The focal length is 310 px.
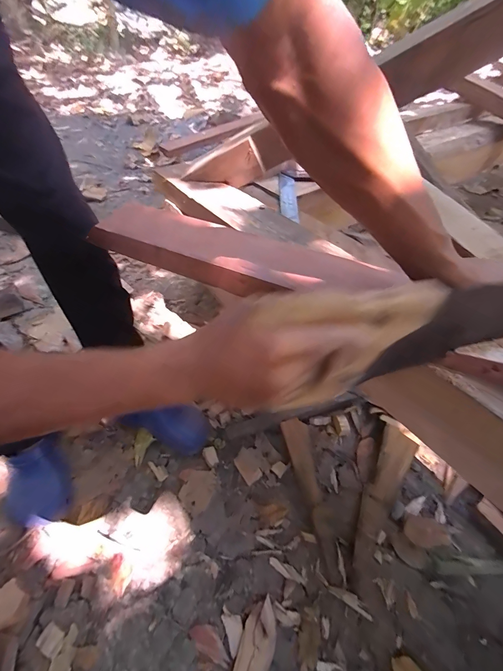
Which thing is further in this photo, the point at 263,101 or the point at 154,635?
the point at 154,635

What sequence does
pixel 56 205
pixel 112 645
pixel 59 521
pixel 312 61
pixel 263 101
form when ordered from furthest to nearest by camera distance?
1. pixel 59 521
2. pixel 112 645
3. pixel 56 205
4. pixel 263 101
5. pixel 312 61

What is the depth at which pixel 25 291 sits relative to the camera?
1162 mm

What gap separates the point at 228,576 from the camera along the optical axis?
0.566m

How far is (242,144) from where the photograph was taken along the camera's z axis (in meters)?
0.601

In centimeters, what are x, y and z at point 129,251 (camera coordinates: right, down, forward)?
(-18.3, -12.5, 46.0)

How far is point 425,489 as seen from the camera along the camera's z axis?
67.1 cm

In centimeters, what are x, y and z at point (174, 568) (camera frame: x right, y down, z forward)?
(-14.3, 43.3, 57.2)

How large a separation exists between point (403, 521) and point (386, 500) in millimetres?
47

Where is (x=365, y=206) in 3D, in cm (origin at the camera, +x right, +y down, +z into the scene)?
(10.1, -11.4, 27.2)

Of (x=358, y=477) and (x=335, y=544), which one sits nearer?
(x=335, y=544)

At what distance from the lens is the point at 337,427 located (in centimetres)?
75.3

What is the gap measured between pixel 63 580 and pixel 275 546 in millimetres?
390

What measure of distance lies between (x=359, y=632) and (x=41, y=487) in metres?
0.648

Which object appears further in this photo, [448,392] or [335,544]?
[335,544]

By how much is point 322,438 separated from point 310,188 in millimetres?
618

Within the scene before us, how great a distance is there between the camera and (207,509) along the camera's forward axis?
2.081 ft

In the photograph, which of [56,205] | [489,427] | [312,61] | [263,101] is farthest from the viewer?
[56,205]

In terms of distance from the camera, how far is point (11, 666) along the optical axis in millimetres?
466

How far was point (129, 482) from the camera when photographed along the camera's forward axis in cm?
67.6

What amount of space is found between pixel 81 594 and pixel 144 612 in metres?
0.116

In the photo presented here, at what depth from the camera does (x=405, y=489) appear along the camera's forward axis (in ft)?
2.205

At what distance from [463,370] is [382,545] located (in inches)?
18.48
